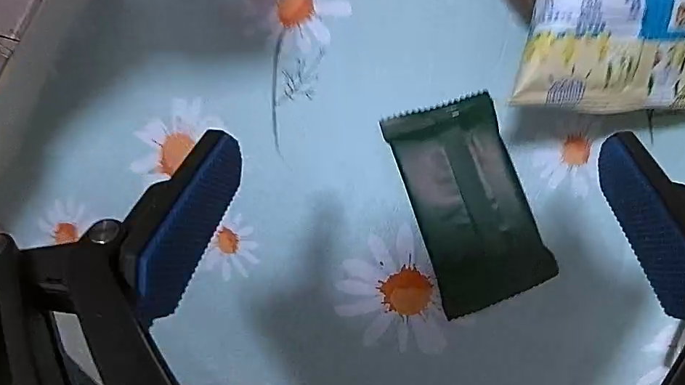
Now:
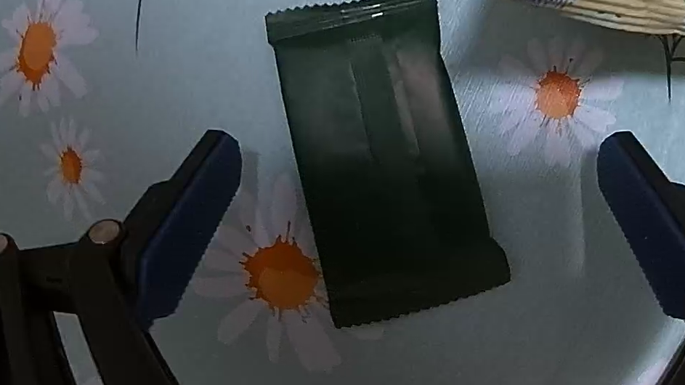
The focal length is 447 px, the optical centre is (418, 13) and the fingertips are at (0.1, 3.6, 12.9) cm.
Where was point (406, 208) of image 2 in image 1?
[488, 233]
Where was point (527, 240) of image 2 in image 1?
[567, 246]
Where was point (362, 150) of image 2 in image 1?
[457, 200]
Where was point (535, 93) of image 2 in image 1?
[561, 151]
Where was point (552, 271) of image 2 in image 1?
[586, 264]
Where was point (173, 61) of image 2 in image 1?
[311, 157]
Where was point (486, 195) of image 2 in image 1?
[537, 218]
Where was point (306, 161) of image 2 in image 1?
[421, 212]
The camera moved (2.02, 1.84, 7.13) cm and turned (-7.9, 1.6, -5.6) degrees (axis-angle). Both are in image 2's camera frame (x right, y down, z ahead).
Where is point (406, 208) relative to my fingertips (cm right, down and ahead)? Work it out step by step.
Same point in image 1: (488, 233)
Lens distortion: too large to triangulate
Depth by eye ≈ 11.5 cm
Right of the camera ≈ -0.3 cm
Down from the camera ≈ 5.4 cm
Offset = (right, down, depth) - fingertips = (-0.3, 5.4, 11.5) - (0.1, 3.6, 12.9) = (-0.4, 1.8, -1.4) cm
Between the fingers? maybe
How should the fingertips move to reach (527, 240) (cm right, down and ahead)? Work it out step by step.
Same point in image 1: (567, 246)
Lens distortion: too large to triangulate
Depth by eye ≈ 11.5 cm
Right of the camera ≈ 3.1 cm
Down from the camera ≈ 6.6 cm
Offset = (right, down, depth) - fingertips = (3.1, 6.6, 11.5) - (0.1, 3.6, 12.9) = (3.0, 3.0, -1.4) cm
Between the fingers? no
